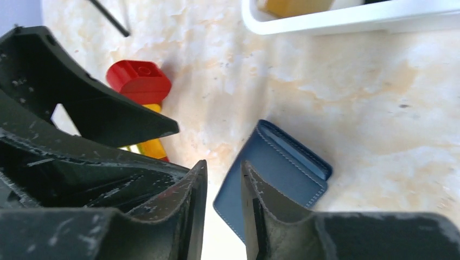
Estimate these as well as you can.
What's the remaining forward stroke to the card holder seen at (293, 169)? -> 1.3 centimetres
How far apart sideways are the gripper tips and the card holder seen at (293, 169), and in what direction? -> 5.2 centimetres to the right
